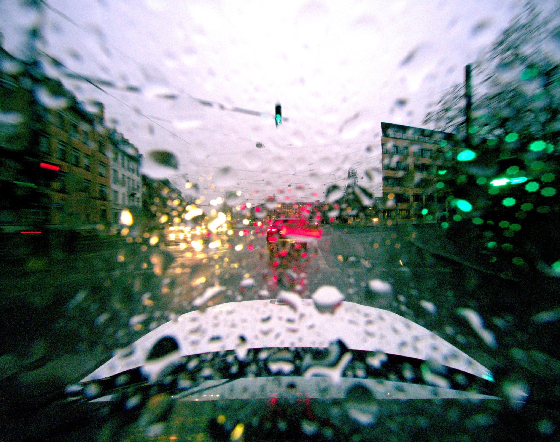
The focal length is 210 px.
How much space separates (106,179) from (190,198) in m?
26.1

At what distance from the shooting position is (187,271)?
20.5ft

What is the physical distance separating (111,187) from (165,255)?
35071 mm

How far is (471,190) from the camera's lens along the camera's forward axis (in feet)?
35.5

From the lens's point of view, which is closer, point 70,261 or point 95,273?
point 95,273

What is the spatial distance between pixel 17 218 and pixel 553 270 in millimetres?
33335

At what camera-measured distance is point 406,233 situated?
19.7m

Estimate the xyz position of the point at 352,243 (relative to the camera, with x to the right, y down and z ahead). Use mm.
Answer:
(4035, 1396, 12368)

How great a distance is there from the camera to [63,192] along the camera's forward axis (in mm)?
23063

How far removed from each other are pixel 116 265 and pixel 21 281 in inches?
78.6

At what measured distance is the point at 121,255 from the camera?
9049 millimetres

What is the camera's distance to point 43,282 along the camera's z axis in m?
5.28

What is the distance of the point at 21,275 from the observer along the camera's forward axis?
569cm

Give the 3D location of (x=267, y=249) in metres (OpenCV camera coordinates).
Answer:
(-0.70, 1.25, 8.90)

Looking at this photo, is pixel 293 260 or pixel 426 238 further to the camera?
pixel 426 238

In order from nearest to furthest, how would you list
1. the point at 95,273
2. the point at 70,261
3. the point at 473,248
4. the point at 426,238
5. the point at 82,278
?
1. the point at 82,278
2. the point at 95,273
3. the point at 70,261
4. the point at 473,248
5. the point at 426,238

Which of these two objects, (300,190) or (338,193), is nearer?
(300,190)

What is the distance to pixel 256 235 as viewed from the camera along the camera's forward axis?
29.8 ft

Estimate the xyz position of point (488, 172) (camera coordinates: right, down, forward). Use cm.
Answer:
(636, -146, 652)

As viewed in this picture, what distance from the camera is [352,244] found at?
12109 mm

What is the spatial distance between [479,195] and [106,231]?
35.3m

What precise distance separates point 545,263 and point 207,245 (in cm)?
1364

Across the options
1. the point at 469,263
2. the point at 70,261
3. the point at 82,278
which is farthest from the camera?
the point at 70,261
